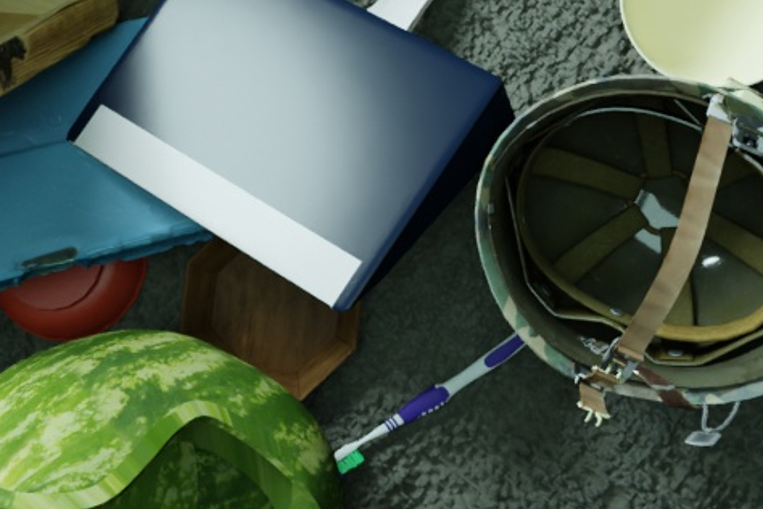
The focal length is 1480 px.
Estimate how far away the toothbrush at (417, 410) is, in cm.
99.3
